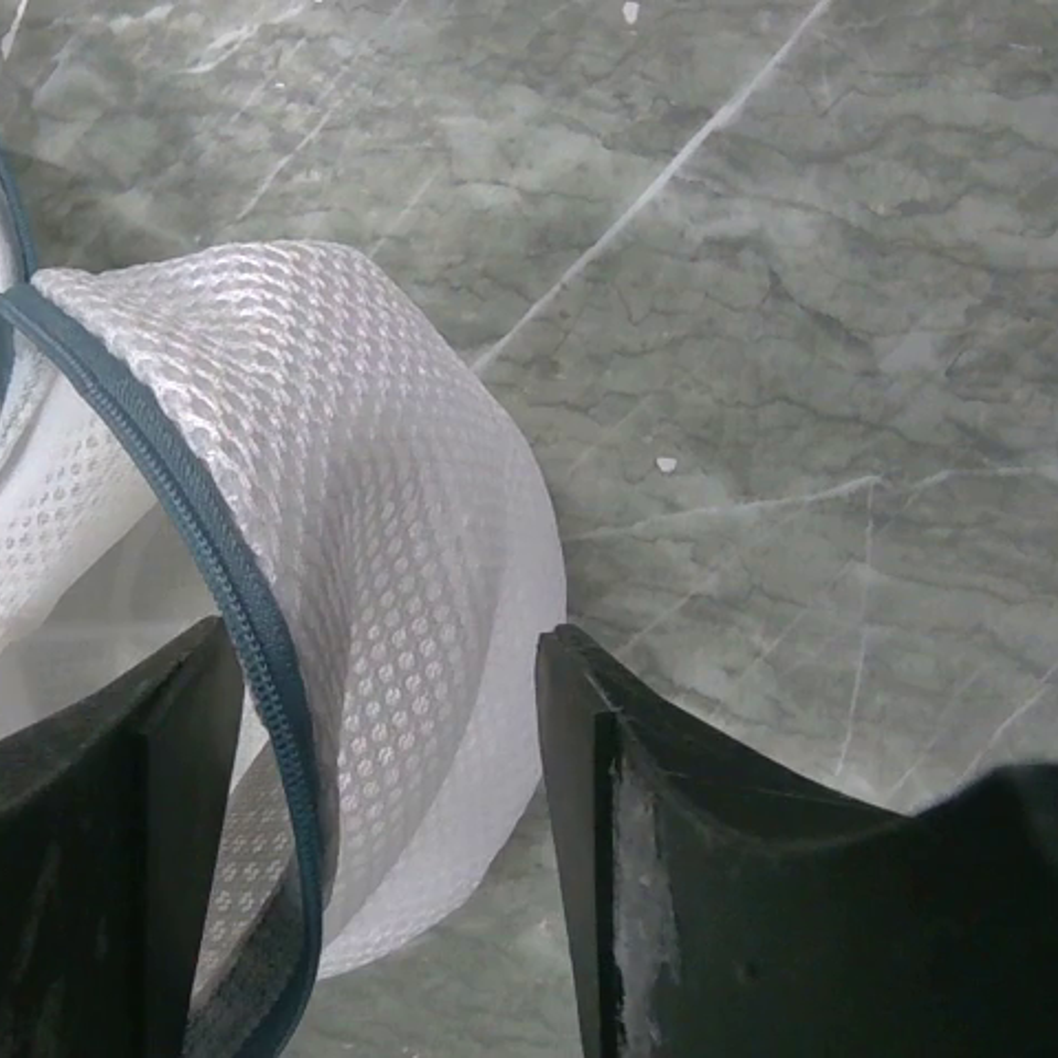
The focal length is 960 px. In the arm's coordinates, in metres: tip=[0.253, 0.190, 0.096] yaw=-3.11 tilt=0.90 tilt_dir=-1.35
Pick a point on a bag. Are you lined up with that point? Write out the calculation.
Bag: at (1, 461)
Where the gripper would land if it went straight down: (405, 637)
Offset right in the picture ≈ -0.079 m
Offset up in the picture ≈ 0.031 m
Picture right, in the arm's axes = (cos(yaw), sin(yaw)) = (cos(-3.11), sin(-3.11)) = (-1.000, -0.032)
Picture up, in the arm's axes = (-sin(yaw), cos(yaw)) = (0.032, -1.000)
Move = offset right × picture right + offset up × picture up = -0.079 × (-1.000, -0.032) + 0.031 × (0.032, -1.000) = (0.080, -0.028) m
New position = tip + move = (0.253, 0.190) + (0.080, -0.028) = (0.333, 0.162) m
Length of the move = √(0.080² + (-0.028)²) = 0.085 m
Lined up (within 0.02 m)? 0.085 ≥ 0.02, so no
